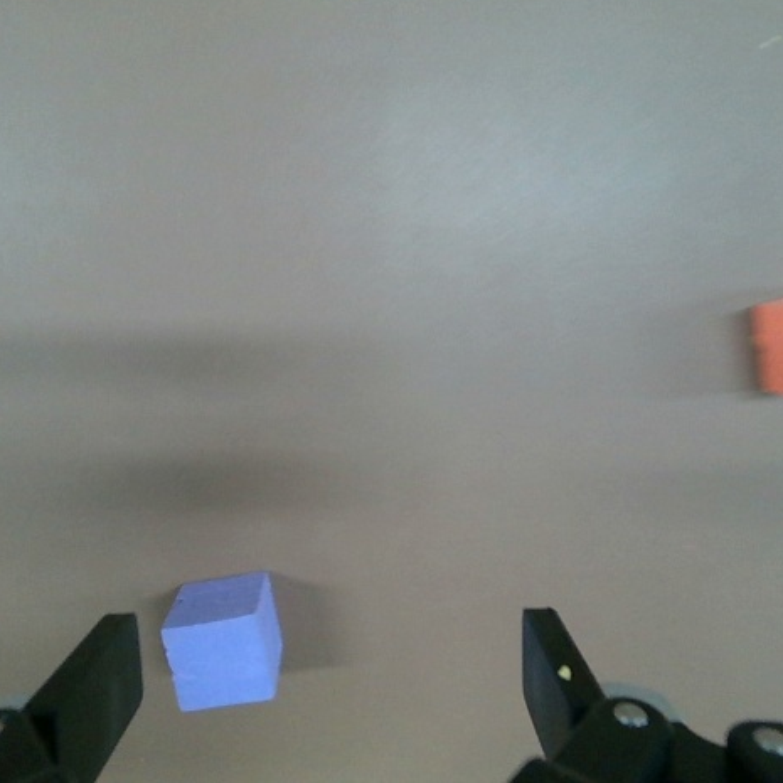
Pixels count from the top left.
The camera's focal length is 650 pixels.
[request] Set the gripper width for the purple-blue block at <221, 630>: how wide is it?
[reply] Approximately 7.5 centimeters.
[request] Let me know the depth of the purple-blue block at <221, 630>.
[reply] About 39.4 centimeters.
